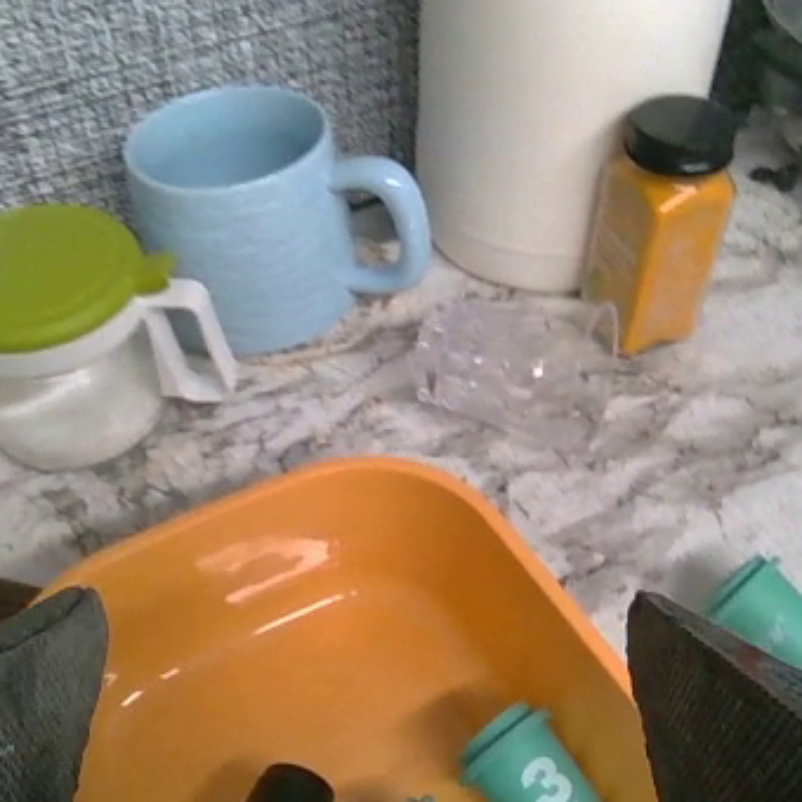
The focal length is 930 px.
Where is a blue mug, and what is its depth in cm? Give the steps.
Position in the image: (222, 147)
Edge pixels: (214, 90), (336, 322)
Apparent size = sqrt((336 - 214)**2 + (322 - 90)**2) = 262 px
True size ~ 12.0 cm
Distance from the camera = focal length * true size / apparent size = 930 * 12.0 / 262 = 42.6 cm
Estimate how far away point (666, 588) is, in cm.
35.3
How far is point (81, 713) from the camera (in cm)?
14.0
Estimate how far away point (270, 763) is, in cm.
30.8
